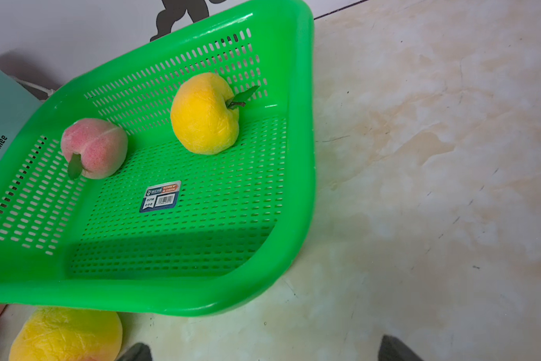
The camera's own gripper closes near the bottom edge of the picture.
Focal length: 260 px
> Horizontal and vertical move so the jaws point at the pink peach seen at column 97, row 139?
8.6 inches left, 0.4 inches up.
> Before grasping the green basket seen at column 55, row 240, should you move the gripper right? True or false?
False.
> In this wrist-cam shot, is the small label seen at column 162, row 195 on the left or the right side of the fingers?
Left.
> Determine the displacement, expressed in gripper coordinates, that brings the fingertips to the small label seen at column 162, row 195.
5.0 inches left, 1.7 inches down, 9.0 inches forward.
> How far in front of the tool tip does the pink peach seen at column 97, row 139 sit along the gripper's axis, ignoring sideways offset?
10.8 inches.
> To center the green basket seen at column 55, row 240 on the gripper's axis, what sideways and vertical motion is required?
10.4 inches left, 3.7 inches down.
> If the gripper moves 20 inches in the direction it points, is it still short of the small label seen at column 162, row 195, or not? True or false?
False.
